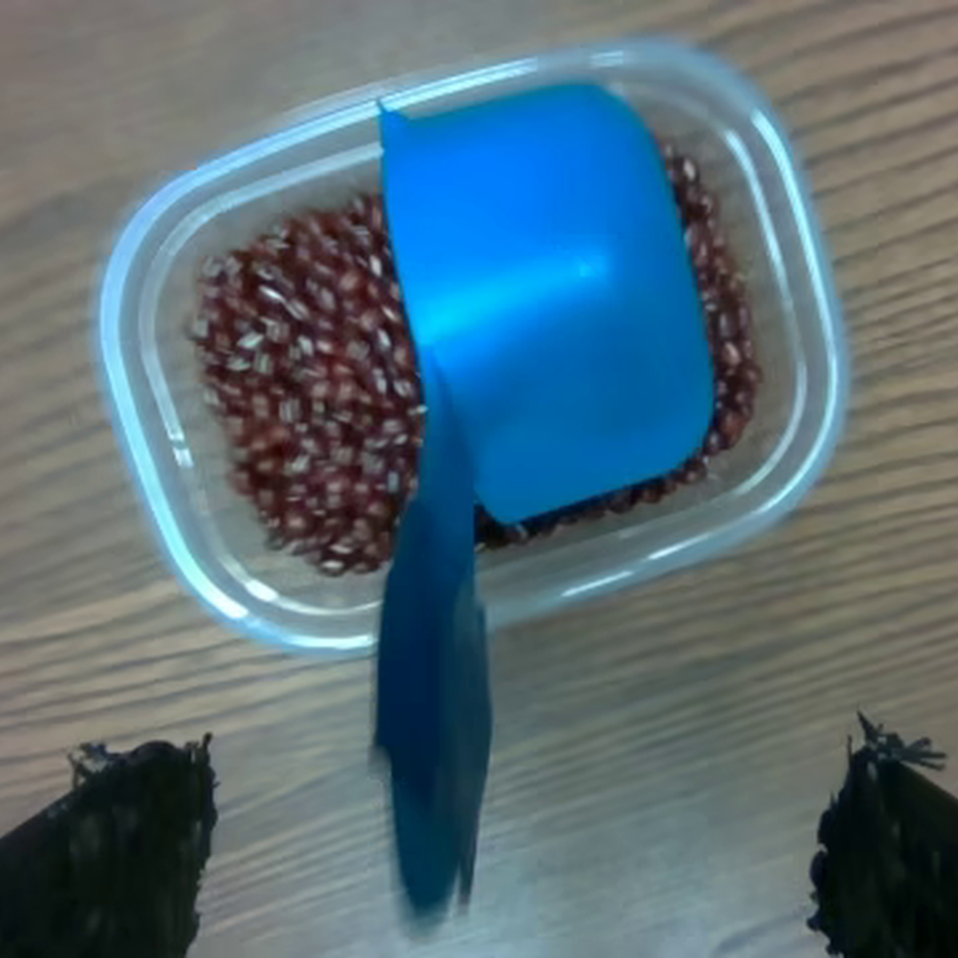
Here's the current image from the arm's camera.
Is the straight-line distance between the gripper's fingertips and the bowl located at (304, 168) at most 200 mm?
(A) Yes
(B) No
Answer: A
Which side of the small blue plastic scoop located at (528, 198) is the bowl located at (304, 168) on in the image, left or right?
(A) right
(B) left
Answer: B
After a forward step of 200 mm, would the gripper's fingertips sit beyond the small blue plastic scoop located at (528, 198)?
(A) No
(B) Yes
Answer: B
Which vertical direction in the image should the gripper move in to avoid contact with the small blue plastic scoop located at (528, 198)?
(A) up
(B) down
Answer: B
